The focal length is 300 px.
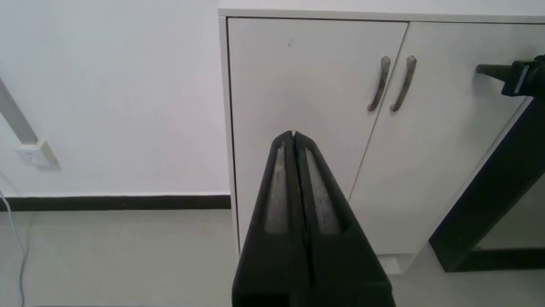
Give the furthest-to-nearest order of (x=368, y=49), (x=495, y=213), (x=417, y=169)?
(x=495, y=213) → (x=417, y=169) → (x=368, y=49)

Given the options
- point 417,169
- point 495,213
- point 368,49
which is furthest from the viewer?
point 495,213

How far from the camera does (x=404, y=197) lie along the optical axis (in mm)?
604

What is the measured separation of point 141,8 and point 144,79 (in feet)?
0.485

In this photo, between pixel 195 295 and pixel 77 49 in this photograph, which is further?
pixel 195 295

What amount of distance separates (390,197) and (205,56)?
478 millimetres

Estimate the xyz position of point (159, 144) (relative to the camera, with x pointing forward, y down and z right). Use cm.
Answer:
(77.7, -2.4, -29.5)

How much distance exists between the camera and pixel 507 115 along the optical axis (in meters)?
0.476

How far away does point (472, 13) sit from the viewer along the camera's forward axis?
364mm

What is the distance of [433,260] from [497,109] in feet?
1.949

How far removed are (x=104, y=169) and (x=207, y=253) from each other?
1.218ft

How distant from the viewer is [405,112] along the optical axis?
1.507 ft

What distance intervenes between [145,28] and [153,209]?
1.829ft

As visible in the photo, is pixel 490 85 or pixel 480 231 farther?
pixel 480 231

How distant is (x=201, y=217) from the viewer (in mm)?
935

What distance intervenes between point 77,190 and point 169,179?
0.280 m

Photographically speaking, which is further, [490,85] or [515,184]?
[515,184]

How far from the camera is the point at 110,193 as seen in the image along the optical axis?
2.907ft

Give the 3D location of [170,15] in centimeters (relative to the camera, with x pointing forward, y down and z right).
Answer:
(57.4, -26.7, -19.7)

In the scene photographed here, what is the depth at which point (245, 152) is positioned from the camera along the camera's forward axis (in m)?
0.481

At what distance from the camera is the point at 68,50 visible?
0.606 metres

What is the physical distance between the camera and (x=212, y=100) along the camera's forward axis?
27.58 inches

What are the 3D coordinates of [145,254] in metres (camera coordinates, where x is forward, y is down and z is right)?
(0.847, 0.288, -0.363)
